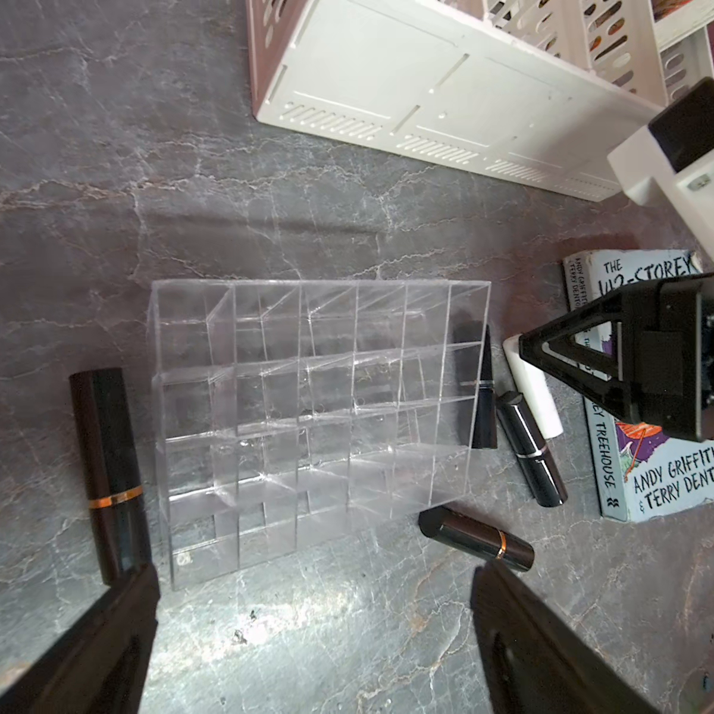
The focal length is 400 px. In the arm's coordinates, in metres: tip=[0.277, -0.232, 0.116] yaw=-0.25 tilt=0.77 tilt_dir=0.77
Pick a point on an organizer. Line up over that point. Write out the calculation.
Organizer: at (304, 420)
Where the gripper would land: (215, 505)
Error right in the image ≈ 0.045 m
Error up in the image ≈ 0.036 m
Image right, in the arm's axes = (cos(yaw), sin(yaw)) = (cos(-0.25), sin(-0.25)) = (0.969, -0.247)
Image up, in the arm's axes = (-sin(yaw), cos(yaw)) = (0.247, 0.969)
Move = error right · image right + error up · image up = 0.045 · (0.969, -0.247) + 0.036 · (0.247, 0.969) = (0.052, 0.024) m
Target = tip + move = (0.277, -0.232) + (0.052, 0.024) = (0.329, -0.208) m
Distance to move = √(0.052² + 0.024²) = 0.057 m
Lined up already (within 0.02 m)? 0.057 ≥ 0.02, so no
